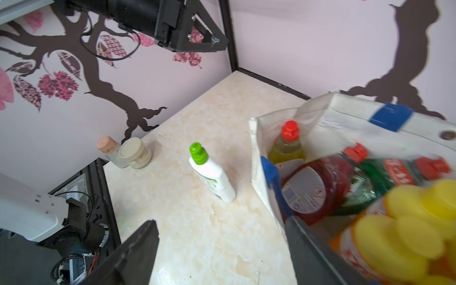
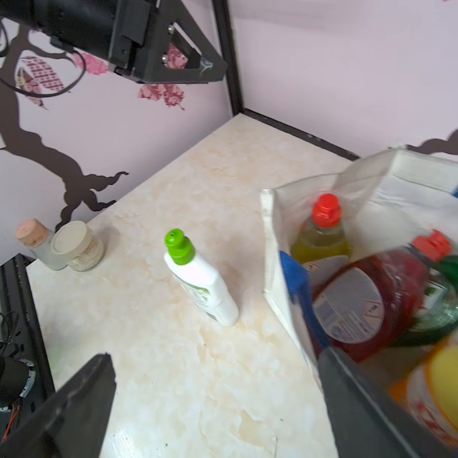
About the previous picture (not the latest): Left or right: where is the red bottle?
Right
